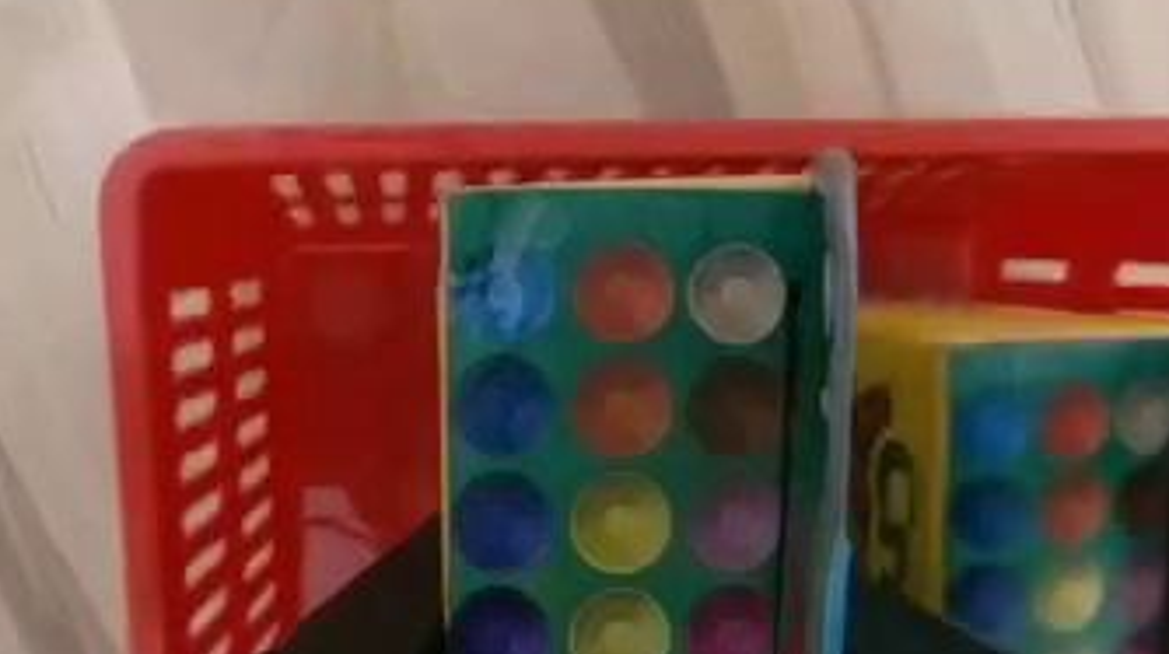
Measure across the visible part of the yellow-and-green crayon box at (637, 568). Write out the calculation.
Real span ≈ 2.7 cm
Edges: (445, 570), (837, 566)
Span in the image = sqrt((837 - 445)^2 + (570 - 566)^2) = 392 px
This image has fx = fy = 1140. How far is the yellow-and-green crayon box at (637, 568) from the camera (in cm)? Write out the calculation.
Depth = focal length * real span / span in the image = 1140 * 2.7 / 392 = 7.9 cm
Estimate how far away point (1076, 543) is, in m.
0.102
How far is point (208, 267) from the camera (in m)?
0.150
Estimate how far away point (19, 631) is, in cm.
19.2
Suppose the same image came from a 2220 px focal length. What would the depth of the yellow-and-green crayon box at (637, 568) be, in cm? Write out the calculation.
Depth = focal length * real span / span in the image = 2220 * 2.7 / 392 = 15.3 cm
